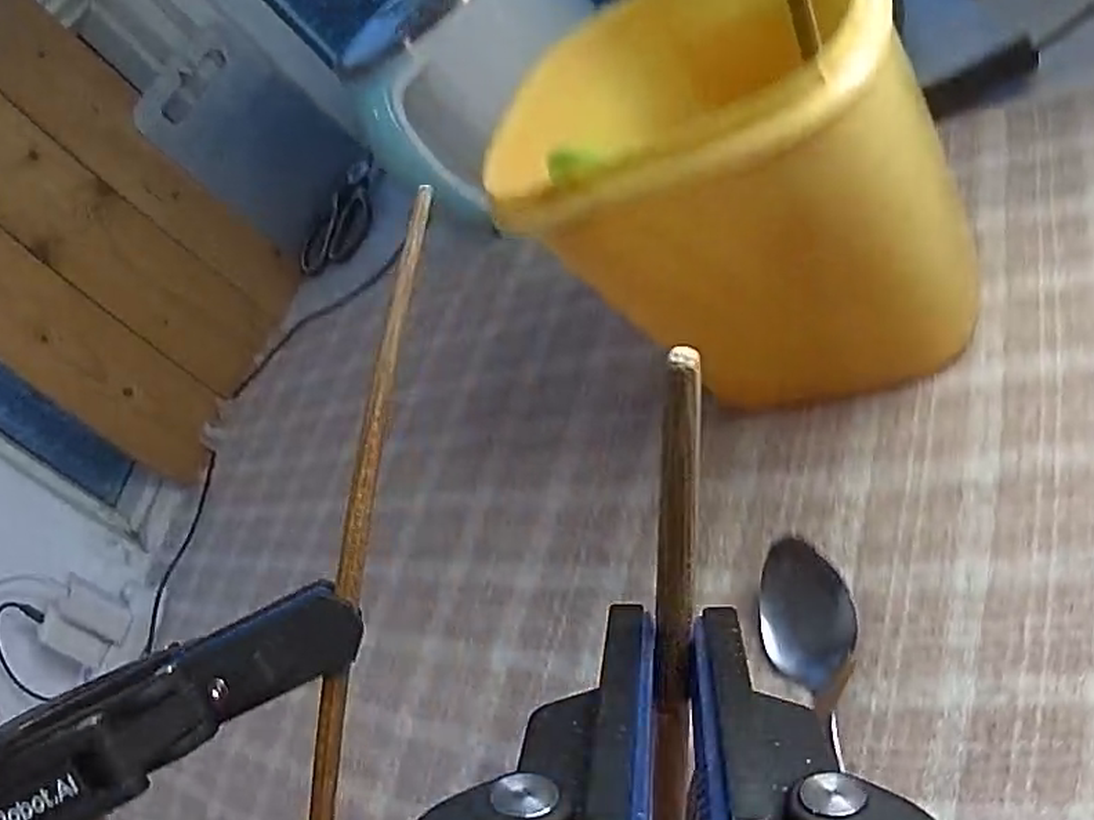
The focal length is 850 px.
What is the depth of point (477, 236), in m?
0.587
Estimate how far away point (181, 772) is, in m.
0.440
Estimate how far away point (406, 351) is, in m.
0.548
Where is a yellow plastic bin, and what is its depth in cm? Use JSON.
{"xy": [768, 207], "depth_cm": 24.0}
